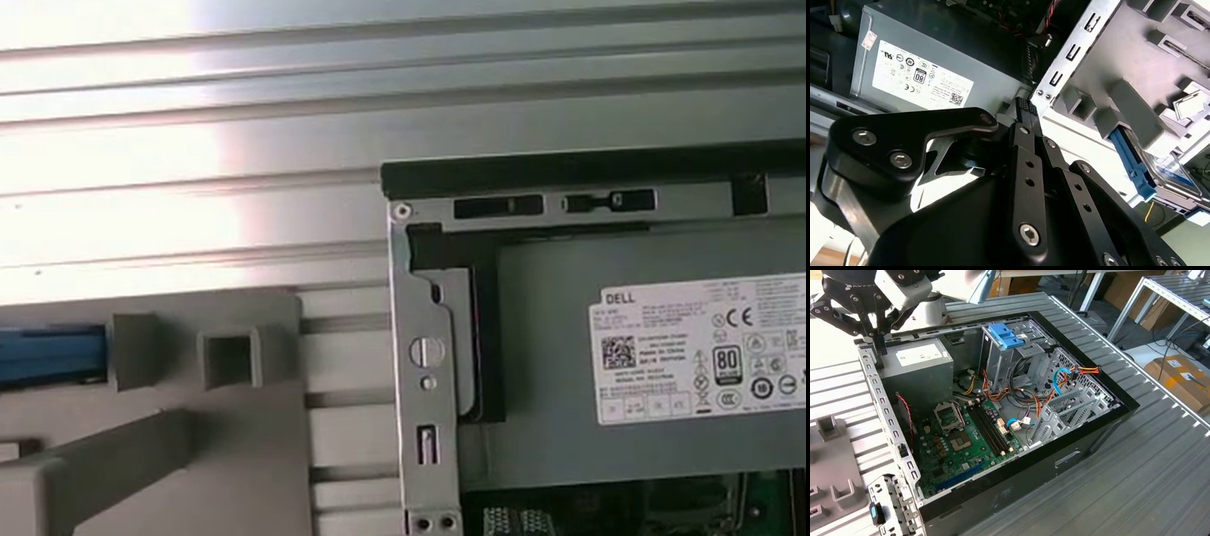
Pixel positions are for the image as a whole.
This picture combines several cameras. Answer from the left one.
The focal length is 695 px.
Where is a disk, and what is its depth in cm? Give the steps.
Location: (4, 359)
Edge pixels: (2, 327), (9, 390)
Apparent size = √((9 - 2)² + (390 - 327)²) = 63 px
Physical size ≈ 2.4 cm
Distance from the camera = focal length · physical size / apparent size = 695 · 2.4 / 63 = 26.5 cm
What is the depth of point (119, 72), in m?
0.378
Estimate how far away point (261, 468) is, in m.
0.365
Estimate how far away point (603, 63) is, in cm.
38.0
